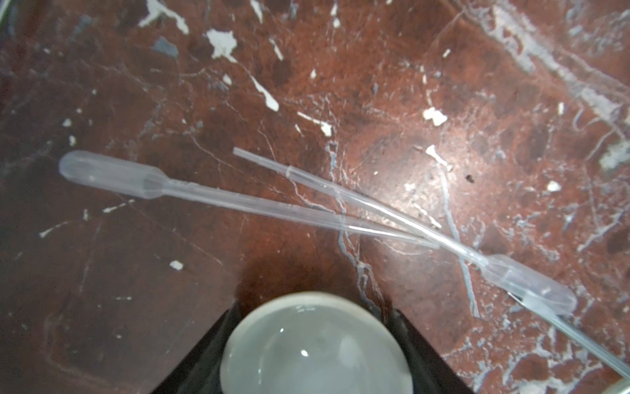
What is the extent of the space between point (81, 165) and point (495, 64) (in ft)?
0.52

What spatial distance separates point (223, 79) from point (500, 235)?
0.406 ft

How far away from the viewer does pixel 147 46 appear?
3.11 inches

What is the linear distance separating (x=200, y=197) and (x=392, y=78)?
0.08m

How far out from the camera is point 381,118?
83 millimetres

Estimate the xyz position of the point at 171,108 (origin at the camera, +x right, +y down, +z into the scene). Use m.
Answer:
(-0.053, -0.031, 0.083)

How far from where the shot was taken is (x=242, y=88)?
81 millimetres

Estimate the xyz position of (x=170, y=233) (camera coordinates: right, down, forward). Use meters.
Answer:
(-0.059, 0.014, 0.091)

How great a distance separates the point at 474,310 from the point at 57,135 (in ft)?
0.60

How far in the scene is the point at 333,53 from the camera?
7.9cm

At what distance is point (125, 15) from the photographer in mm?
77

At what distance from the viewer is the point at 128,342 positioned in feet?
0.33

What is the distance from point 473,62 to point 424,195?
48mm

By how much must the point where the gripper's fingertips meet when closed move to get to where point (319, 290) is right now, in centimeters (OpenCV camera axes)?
(0.3, -1.3, 0.1)

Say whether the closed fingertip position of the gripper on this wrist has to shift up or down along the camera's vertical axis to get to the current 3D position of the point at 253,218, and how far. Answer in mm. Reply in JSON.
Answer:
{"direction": "up", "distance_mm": 42}

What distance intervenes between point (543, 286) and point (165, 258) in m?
0.15

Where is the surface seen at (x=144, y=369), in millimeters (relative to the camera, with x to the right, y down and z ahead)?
(-79, 75, 102)

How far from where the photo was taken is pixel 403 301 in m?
0.10

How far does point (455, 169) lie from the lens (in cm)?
8.7

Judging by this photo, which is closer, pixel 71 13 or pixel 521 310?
pixel 71 13

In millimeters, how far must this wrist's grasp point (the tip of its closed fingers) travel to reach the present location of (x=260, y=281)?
28

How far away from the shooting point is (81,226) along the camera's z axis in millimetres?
90

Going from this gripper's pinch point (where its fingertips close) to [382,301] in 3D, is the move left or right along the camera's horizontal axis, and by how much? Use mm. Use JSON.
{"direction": "right", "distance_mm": 31}
